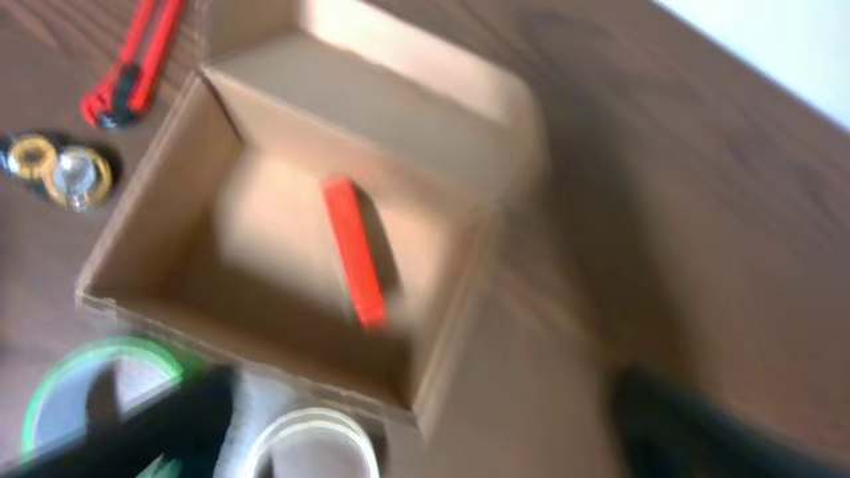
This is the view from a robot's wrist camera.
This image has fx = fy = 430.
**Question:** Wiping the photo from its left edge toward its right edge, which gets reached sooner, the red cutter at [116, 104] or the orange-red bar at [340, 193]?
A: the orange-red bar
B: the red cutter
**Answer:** B

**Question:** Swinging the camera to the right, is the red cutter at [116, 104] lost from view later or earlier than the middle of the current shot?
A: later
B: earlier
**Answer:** B

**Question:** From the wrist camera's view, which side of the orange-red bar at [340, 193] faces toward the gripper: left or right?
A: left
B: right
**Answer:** B

